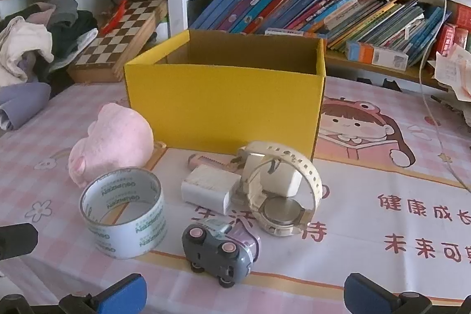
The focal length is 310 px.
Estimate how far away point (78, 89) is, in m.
0.585
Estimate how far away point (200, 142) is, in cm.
38.4
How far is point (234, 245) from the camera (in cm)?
23.0
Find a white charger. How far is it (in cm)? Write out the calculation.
Position in the image: (208, 186)
Endpoints: (202, 207), (216, 167)
Apparent size = √((216 − 202)² + (207 − 167)²) = 42 px
Actual size ≈ 4.5 cm
Distance = focal length × actual size ÷ apparent size = 310 × 4.5 ÷ 42 = 33.2 cm
